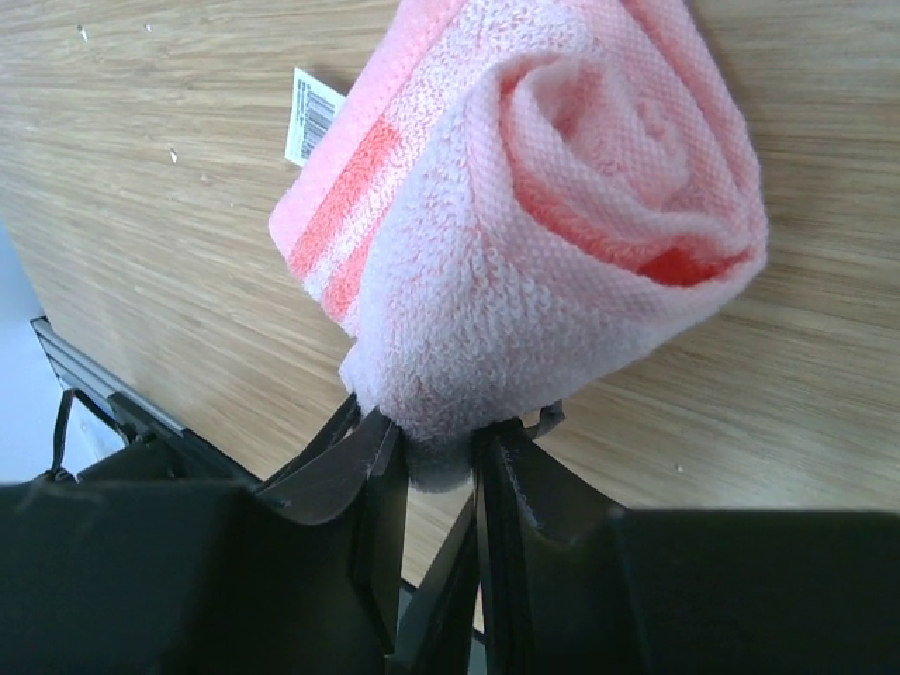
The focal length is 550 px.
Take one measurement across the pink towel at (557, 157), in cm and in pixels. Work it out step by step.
Real size ≈ 12.2 cm
Edges: (325, 307), (711, 58)
Apparent size = sqrt((711 - 325)^2 + (307 - 58)^2) = 459 px
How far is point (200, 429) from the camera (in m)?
0.408
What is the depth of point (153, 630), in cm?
2.9
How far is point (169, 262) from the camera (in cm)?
31.3
